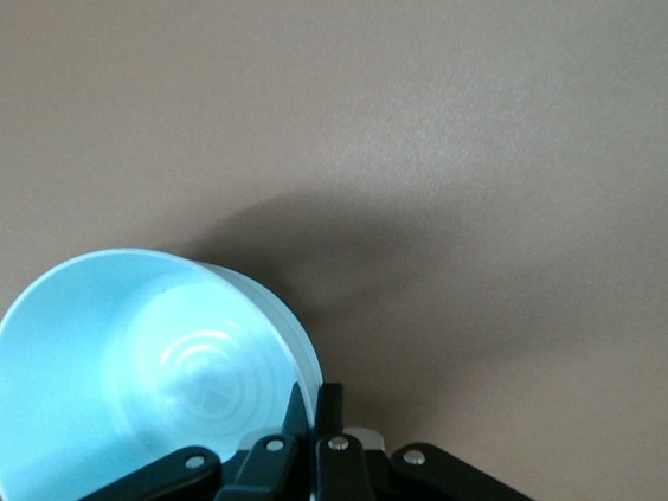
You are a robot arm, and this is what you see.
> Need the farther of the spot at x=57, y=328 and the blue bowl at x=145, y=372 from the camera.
the blue bowl at x=145, y=372
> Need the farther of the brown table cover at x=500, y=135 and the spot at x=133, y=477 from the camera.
the brown table cover at x=500, y=135
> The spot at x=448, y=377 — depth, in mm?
approx. 193 mm
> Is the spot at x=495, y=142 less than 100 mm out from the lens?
no
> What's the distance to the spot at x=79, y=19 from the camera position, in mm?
approx. 190 mm
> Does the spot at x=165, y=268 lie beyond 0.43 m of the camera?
no
